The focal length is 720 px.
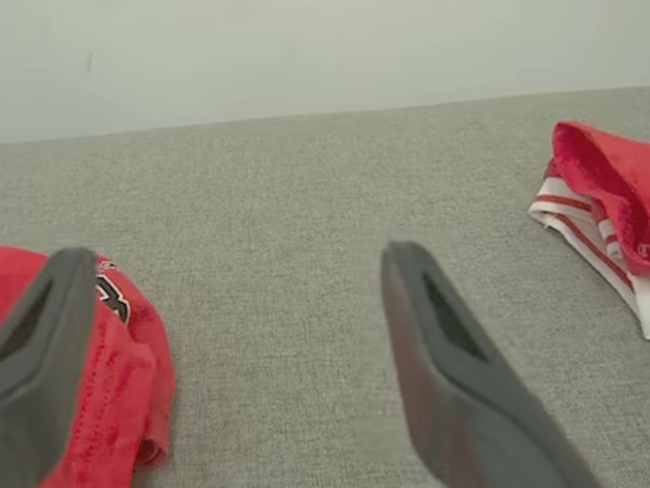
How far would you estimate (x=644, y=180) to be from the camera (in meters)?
0.288

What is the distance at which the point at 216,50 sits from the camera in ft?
2.071

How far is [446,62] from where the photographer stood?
2.160ft

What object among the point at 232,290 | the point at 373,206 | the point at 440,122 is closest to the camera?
the point at 232,290

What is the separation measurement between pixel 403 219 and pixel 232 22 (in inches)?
13.85

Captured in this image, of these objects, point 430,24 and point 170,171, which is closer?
point 170,171

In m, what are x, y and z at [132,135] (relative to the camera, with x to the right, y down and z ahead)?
(-0.128, -0.073, 0.462)

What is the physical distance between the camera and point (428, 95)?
0.673 metres

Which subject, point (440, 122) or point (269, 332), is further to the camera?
point (440, 122)

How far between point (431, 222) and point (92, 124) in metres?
0.423

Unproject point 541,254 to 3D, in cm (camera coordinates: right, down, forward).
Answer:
(9.4, 0.4, 32.3)

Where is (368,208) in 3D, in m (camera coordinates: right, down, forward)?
(0.021, -0.018, 0.356)

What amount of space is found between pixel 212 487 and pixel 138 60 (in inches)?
19.26

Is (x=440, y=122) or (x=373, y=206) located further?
(x=440, y=122)

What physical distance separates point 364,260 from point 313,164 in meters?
0.105

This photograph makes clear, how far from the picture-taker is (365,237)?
33.4 centimetres

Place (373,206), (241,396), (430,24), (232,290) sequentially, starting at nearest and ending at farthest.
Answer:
(241,396) < (232,290) < (373,206) < (430,24)

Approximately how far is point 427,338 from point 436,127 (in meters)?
0.377

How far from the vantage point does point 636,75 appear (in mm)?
683

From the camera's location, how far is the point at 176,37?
62.1 cm

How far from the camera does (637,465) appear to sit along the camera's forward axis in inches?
9.12

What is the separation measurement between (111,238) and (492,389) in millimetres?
283

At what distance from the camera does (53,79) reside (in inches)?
24.74
